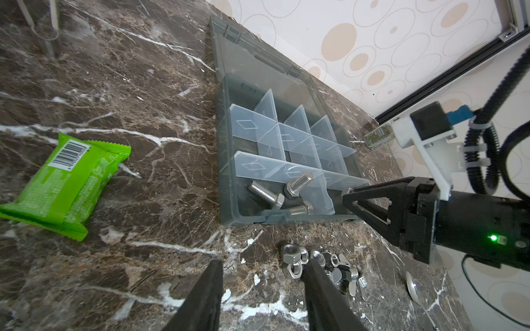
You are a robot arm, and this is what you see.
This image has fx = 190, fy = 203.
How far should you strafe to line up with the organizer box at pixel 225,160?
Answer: 4.2 centimetres left, more or less.
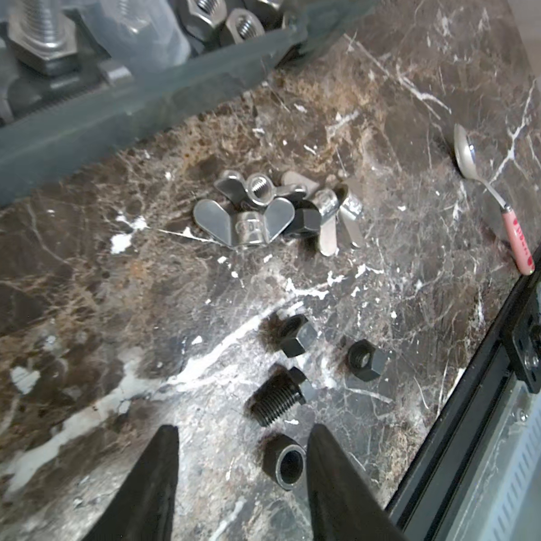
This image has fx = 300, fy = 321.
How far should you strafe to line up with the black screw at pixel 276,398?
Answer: 1.9 centimetres right, more or less.
